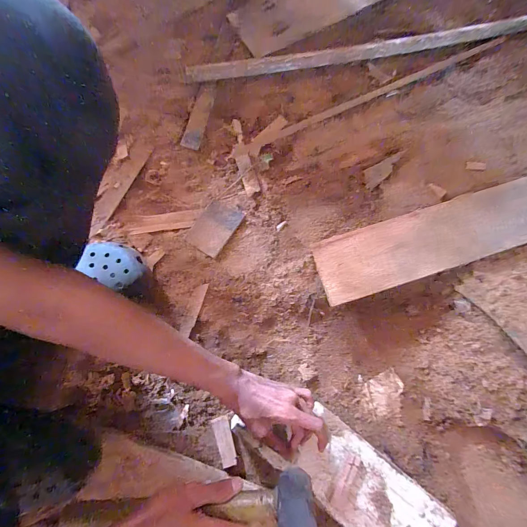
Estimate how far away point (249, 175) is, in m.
0.548
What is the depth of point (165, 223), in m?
0.537
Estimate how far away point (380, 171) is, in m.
0.549
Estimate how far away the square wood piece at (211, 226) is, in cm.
53.6
